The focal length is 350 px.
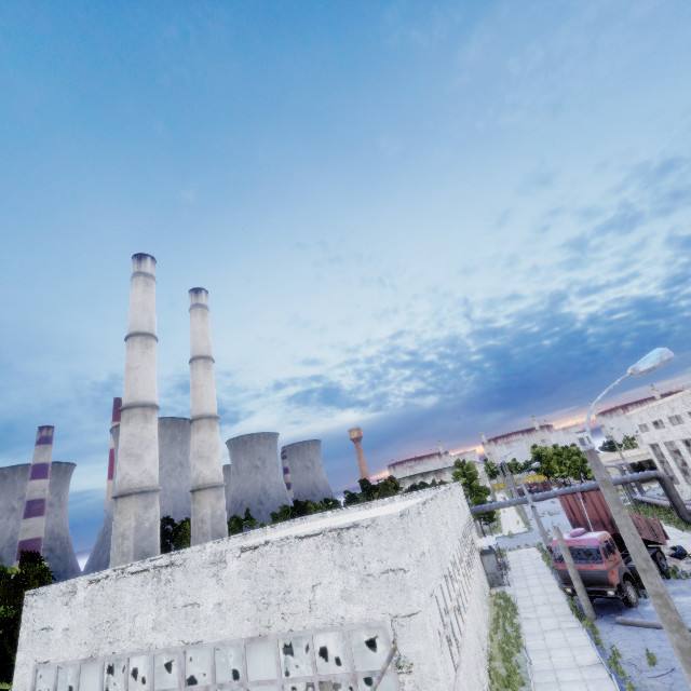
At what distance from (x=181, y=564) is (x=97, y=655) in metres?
5.05

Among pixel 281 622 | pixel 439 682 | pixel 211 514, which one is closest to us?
pixel 439 682

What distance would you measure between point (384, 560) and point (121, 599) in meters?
11.4

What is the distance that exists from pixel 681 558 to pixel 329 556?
2768 cm

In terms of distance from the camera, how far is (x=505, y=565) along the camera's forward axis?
3191cm

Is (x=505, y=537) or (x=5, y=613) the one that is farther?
(x=505, y=537)

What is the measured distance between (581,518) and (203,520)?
28268mm

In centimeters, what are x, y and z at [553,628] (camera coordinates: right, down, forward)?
(1136, 1550, 1889)

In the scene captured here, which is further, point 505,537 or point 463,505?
point 505,537

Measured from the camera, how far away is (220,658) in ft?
56.3

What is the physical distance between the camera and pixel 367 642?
21812 mm

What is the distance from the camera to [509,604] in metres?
23.1

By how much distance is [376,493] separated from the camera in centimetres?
4406

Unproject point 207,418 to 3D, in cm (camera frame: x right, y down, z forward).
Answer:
(-1286, 681, 3228)

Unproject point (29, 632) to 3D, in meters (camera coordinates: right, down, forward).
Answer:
(-14.02, 12.72, 15.34)

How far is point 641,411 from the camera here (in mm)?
44969

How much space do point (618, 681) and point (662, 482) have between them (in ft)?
77.2

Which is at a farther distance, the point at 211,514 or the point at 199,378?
the point at 199,378

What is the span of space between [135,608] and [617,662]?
772 inches

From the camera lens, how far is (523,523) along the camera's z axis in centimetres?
5119

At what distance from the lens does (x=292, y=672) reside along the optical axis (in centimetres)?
1557

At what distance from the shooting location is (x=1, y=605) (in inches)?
783

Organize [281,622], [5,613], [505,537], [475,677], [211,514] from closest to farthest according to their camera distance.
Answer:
[281,622] → [475,677] → [5,613] → [211,514] → [505,537]
